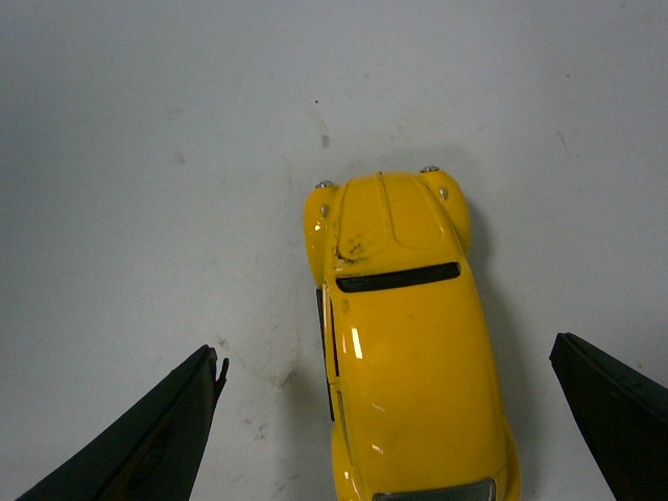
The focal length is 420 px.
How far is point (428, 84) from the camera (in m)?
0.15
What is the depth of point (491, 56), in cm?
15.3
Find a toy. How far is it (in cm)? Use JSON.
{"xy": [421, 432], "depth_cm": 8.7}
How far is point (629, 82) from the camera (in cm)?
14.7
